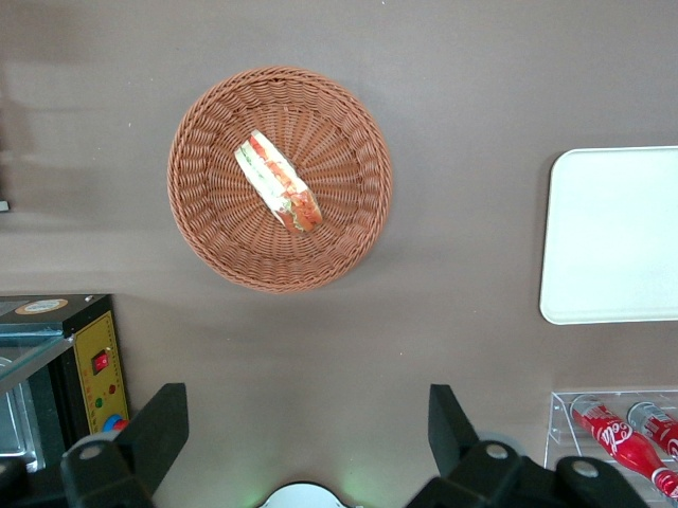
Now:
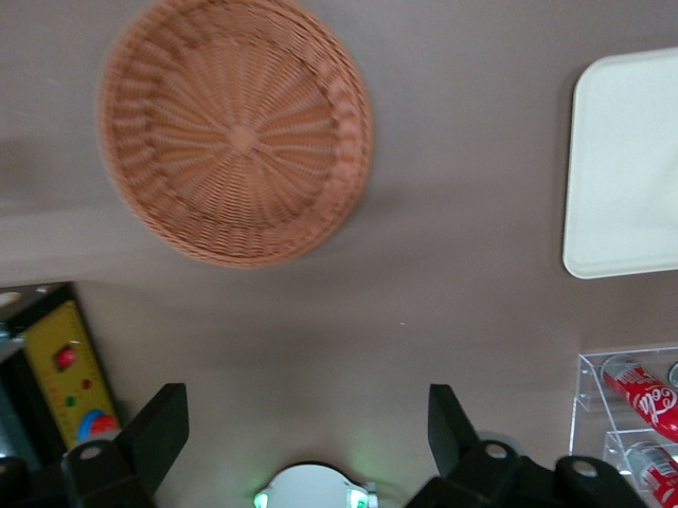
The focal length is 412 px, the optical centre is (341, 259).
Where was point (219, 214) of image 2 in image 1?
[254, 245]
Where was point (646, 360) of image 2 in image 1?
[609, 400]
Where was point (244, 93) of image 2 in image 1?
[288, 149]
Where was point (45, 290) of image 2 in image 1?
[90, 299]
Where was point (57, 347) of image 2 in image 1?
[96, 351]
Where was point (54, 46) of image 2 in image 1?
[138, 98]
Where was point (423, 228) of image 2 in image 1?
[425, 271]
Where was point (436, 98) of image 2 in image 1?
[443, 167]
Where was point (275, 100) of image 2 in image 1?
[313, 156]
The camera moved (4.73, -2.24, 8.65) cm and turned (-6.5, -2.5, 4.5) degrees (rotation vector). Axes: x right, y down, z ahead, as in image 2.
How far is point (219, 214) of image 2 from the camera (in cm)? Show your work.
Match in image 1: (254, 245)
Lens distortion: small
With the camera's turn undone = (254, 245) rotated by (6.5, 2.5, -4.5) degrees = (269, 204)
Shift in x = 269 - 219 = 50 px
Pixels from centre = 269 - 341 = -72 px
Depth = (focal length * move right - pixels from centre * move ahead) / shift = (412 * 4.73 - (-72) * 8.65) / 50 = (1948.76 - (-622.8)) / 50 = 2571.56 / 50 = 51.4 cm
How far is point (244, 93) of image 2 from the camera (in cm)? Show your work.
Match in image 1: (288, 149)
Lens distortion: small
With the camera's turn undone = (288, 149) rotated by (6.5, 2.5, -4.5) degrees = (294, 102)
Shift in x = 294 - 244 = 50 px
Pixels from centre = 294 - 341 = -47 px
Depth = (focal length * move right - pixels from centre * move ahead) / shift = (412 * 4.73 - (-47) * 8.65) / 50 = (1948.76 - (-406.55)) / 50 = 2355.31 / 50 = 47.1 cm
